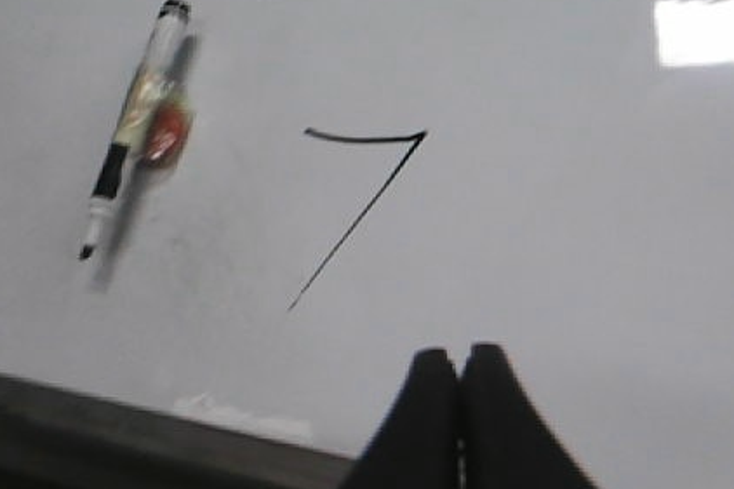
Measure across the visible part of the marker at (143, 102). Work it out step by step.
Real size ≈ 14.0 cm
Endpoints: (84, 257), (182, 3)
Size in pixels = √((182 − 84)² + (257 − 3)²) = 272 px
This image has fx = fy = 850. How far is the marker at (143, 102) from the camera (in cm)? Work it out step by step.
Distance = focal length × real size / size in pixels = 850 × 14.0 / 272 = 43.8 cm
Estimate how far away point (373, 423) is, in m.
0.363
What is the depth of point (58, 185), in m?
0.469
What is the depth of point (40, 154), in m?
0.481
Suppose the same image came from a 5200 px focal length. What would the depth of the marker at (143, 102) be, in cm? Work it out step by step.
Distance = focal length × real size / size in pixels = 5200 × 14.0 / 272 = 267.6 cm
